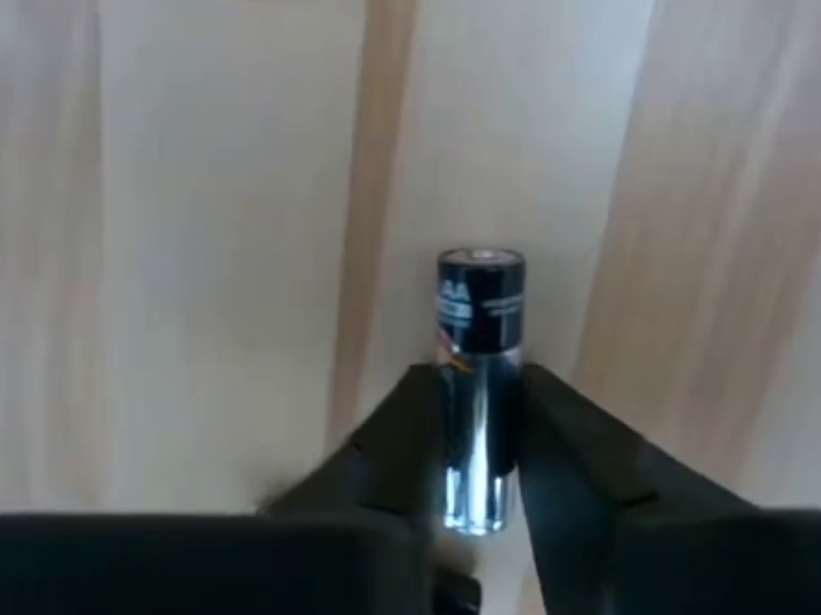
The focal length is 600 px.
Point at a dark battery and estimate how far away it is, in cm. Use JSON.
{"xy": [480, 354], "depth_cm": 8.9}
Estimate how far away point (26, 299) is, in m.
0.10
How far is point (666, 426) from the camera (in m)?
0.10
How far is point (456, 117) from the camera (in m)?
0.09
